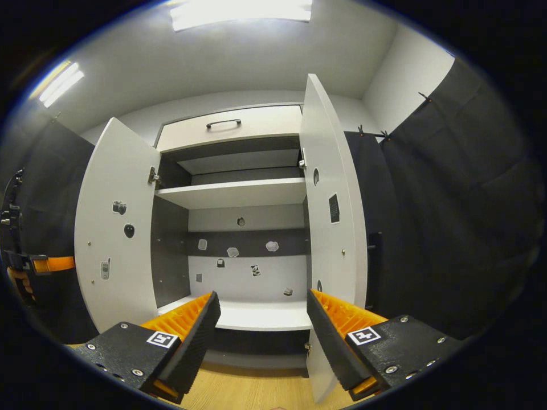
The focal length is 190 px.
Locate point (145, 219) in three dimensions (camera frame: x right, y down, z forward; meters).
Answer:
(-0.338, 0.042, 0.398)

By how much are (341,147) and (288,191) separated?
31.0 cm

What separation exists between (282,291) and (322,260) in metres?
0.41

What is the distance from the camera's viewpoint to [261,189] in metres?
0.47

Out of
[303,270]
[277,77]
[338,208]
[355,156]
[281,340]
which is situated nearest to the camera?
[338,208]

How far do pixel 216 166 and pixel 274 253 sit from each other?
410 millimetres

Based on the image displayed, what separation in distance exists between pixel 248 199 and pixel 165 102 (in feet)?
6.71

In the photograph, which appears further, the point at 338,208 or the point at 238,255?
the point at 238,255

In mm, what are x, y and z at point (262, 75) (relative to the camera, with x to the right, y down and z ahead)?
(-72, -1459, 1378)

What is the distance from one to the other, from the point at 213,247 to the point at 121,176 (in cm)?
44.2

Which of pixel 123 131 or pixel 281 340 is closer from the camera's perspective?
pixel 123 131

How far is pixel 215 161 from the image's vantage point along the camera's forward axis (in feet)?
1.89

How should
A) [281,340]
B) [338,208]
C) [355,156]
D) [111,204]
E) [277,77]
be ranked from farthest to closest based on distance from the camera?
[277,77] > [355,156] > [281,340] > [111,204] > [338,208]

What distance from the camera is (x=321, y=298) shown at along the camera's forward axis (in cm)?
12.4

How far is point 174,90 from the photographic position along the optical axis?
139.8 cm

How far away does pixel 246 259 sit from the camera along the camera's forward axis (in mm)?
626

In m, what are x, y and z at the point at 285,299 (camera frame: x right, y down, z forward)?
(0.051, 0.392, 0.586)

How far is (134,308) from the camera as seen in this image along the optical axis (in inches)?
11.06

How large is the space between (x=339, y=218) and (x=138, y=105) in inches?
100.34

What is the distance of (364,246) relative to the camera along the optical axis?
6.09 inches

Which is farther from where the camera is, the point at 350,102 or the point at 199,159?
the point at 350,102

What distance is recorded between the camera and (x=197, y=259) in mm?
632

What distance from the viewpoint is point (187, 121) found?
0.46 metres
